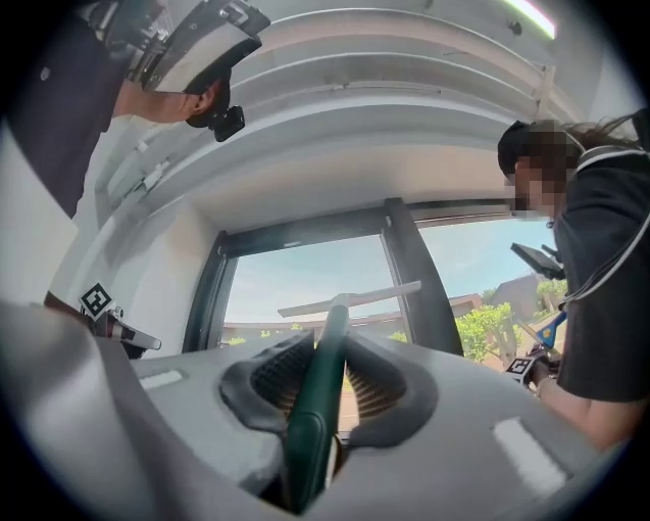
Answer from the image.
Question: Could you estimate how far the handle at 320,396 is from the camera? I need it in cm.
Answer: 7.2 cm

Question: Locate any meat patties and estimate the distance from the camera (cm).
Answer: can't see any meat patties

